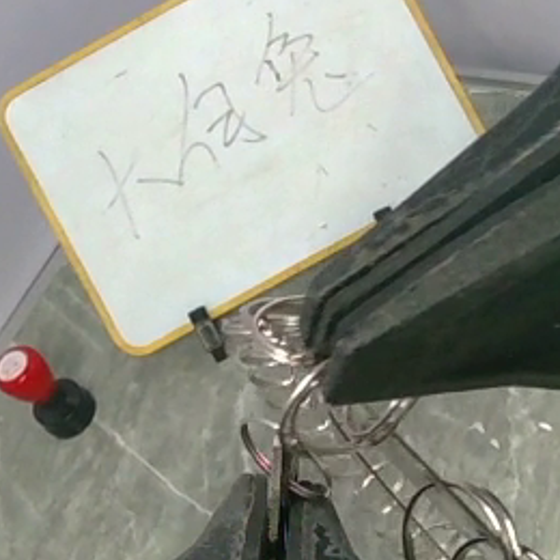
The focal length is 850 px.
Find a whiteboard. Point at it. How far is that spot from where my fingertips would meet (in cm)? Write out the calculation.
Where the fingertips would meet: at (330, 504), depth ≈ 14.9 cm
Whiteboard: at (222, 143), depth ≈ 59.4 cm
Forward = object depth - fingertip depth = 59.4 - 14.9 = 44.5 cm
Right of the fingertips ≈ -7.2 cm
Down from the fingertips ≈ -19.8 cm
Distance = √(forward² + right² + down²) = √(44.5² + (-7.2)² + (-19.8)²) = 49.2 cm
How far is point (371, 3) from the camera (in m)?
0.588
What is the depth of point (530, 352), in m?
0.118
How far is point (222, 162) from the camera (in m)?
0.594
